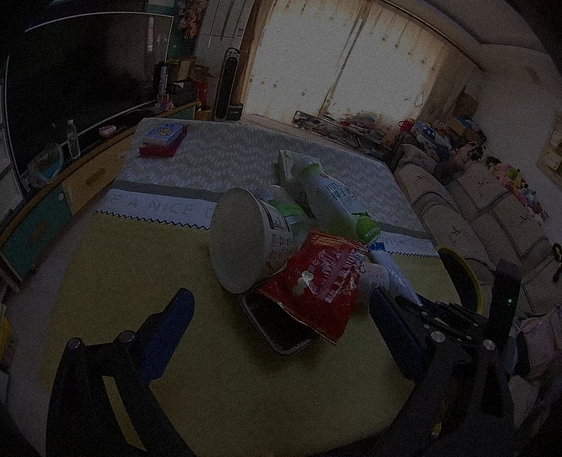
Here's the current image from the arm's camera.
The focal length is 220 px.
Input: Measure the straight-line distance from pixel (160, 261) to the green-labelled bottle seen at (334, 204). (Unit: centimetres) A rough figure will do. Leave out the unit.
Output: 21
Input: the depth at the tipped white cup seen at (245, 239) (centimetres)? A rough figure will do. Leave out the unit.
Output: 17
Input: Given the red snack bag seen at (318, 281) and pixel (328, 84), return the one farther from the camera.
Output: pixel (328, 84)
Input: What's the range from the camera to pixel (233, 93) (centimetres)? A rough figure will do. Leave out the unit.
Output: 225
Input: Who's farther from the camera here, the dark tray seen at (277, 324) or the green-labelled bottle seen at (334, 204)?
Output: green-labelled bottle
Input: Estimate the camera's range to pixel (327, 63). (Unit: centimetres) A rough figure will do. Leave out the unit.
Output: 202
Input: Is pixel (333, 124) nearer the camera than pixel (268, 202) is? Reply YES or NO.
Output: NO.
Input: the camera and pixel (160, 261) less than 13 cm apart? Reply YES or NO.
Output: NO.
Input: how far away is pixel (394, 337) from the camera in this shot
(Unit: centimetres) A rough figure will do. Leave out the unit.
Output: 8
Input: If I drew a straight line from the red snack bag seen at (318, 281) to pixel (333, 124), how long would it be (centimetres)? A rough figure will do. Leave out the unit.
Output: 264
